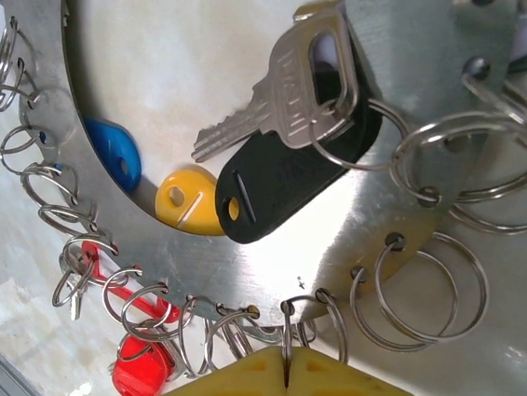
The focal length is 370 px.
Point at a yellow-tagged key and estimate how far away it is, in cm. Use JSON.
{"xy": [185, 198], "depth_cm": 10.4}
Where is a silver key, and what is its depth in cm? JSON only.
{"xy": [282, 106], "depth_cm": 7.6}
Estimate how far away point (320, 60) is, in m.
0.071
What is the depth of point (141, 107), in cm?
10.6
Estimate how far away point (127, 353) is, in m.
0.146
